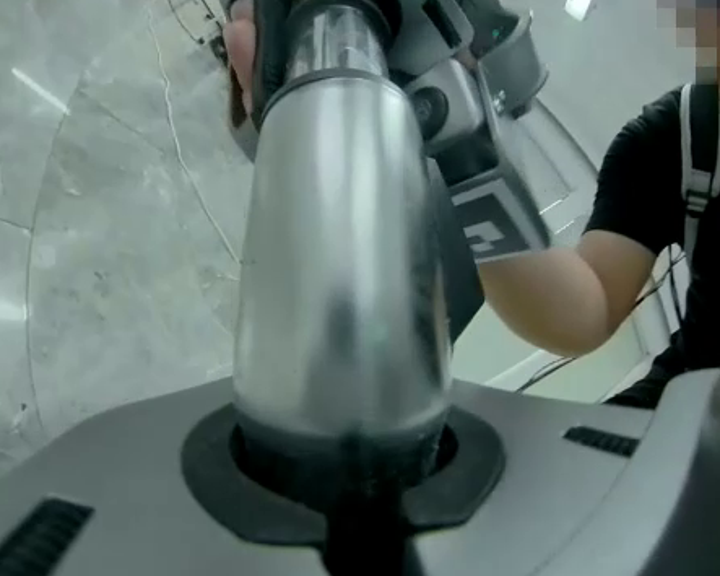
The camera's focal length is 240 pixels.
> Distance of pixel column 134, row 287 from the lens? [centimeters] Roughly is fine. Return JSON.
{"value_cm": 38}
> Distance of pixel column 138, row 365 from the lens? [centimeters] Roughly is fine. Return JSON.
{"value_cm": 34}
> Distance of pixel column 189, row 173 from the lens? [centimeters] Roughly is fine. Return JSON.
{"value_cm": 68}
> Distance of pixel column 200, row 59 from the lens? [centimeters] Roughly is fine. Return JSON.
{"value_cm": 108}
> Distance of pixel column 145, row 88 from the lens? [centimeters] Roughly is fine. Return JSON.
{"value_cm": 49}
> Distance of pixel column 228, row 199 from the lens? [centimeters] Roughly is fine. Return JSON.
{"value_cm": 93}
